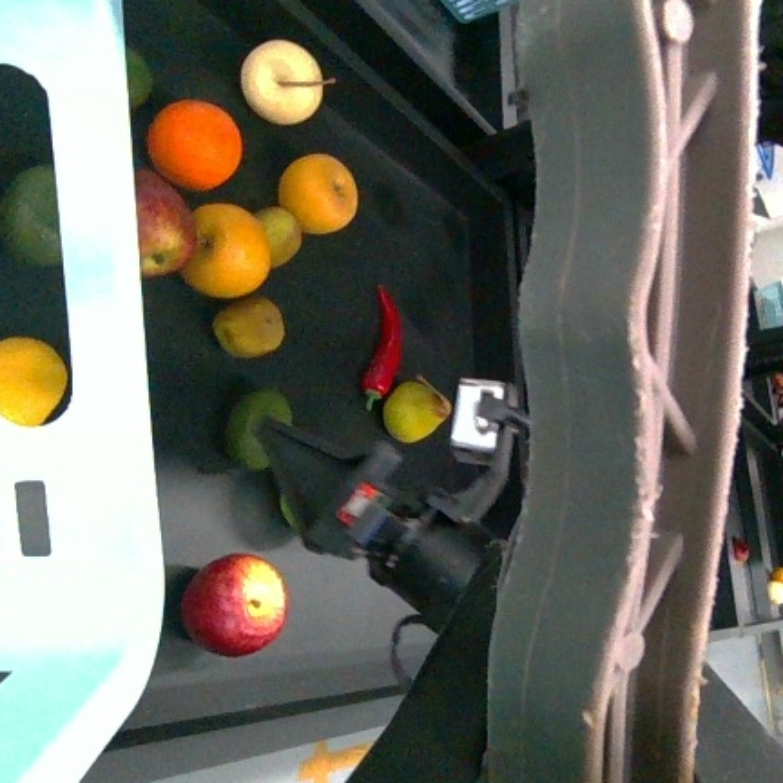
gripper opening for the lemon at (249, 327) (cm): 6
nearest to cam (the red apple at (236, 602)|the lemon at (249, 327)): red apple
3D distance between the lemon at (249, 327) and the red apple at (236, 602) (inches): 9
